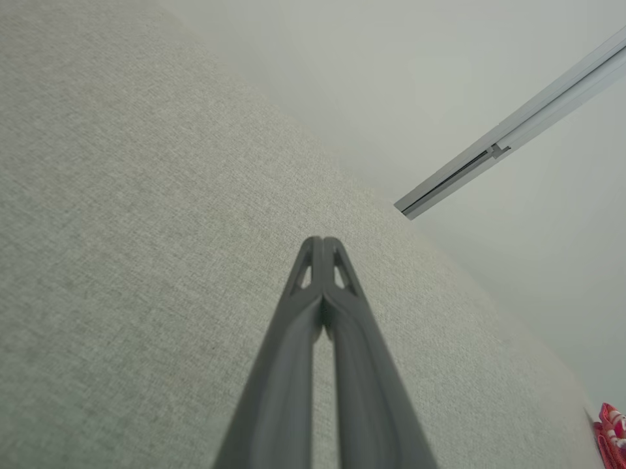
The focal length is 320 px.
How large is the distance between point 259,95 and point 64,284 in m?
0.288

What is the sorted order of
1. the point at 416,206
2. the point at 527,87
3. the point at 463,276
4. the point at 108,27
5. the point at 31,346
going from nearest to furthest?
the point at 31,346
the point at 108,27
the point at 463,276
the point at 527,87
the point at 416,206

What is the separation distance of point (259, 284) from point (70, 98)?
161mm

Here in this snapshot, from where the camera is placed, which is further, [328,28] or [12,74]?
[328,28]

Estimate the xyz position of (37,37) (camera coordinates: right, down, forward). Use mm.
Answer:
(-181, -130, 205)

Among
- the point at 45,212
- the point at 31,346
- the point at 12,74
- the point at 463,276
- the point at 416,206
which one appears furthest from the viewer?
the point at 416,206

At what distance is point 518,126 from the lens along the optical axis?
23.73 inches

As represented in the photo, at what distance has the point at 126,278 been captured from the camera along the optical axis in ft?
0.511

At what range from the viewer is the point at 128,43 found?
261 millimetres

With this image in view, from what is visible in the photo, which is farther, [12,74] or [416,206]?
[416,206]

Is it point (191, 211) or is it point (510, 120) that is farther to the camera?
point (510, 120)

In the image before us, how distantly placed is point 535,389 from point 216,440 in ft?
1.337

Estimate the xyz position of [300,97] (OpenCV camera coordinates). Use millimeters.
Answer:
(-24, -288, 657)

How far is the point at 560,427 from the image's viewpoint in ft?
1.203

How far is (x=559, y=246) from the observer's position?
2.380 feet

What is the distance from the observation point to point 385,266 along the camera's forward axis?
0.994ft

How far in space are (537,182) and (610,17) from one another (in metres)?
0.316

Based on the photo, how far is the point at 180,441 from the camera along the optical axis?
0.445ft

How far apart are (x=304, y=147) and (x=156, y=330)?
0.252 m

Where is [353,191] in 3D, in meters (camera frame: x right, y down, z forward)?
(0.047, -0.051, 0.364)

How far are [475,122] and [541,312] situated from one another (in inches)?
23.11

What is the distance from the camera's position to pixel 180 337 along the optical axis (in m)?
0.157

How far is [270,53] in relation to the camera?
2.030 ft
